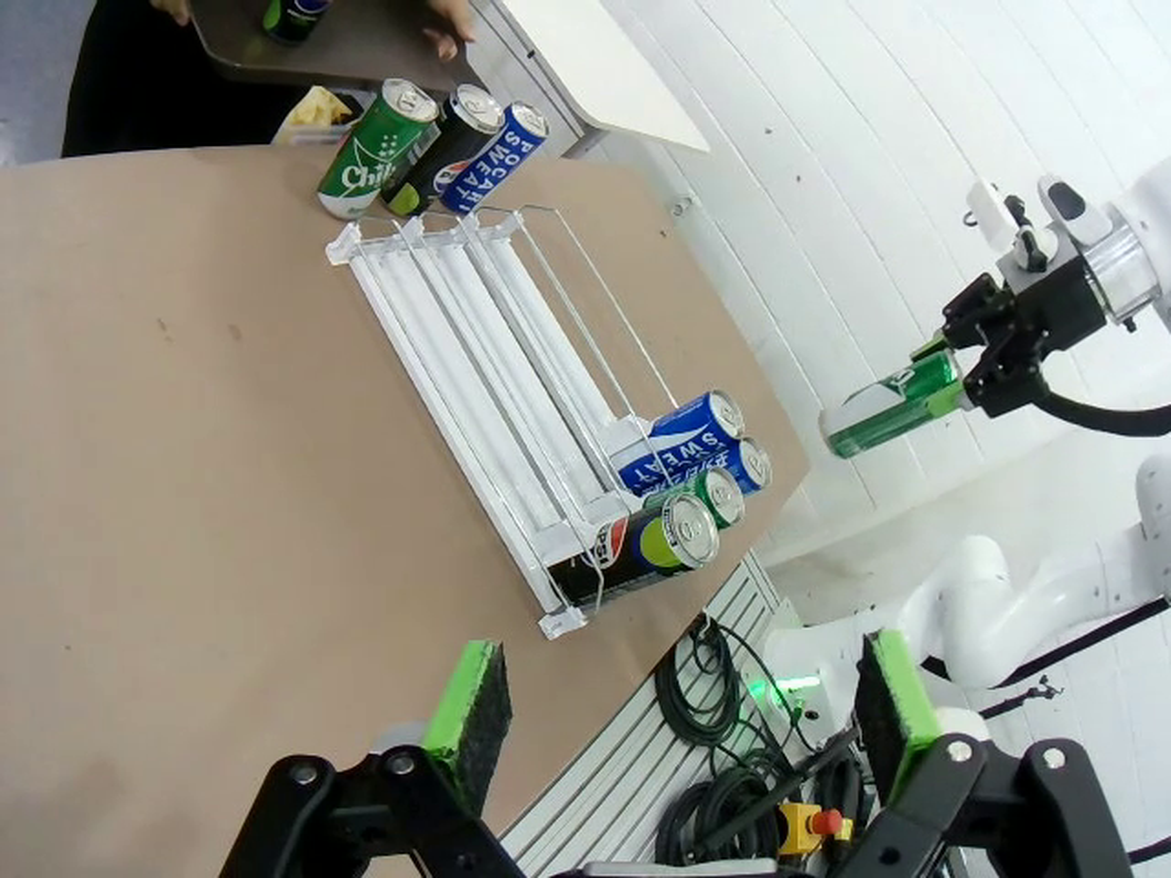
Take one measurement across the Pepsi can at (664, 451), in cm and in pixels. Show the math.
True size ≈ 13.2 cm
Opposite edges: (623, 478), (737, 405)
Size in the image = √((737 - 623)² + (478 - 405)²) = 135 px
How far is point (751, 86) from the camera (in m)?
1.750
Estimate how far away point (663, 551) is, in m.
0.454
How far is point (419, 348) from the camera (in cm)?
53.8
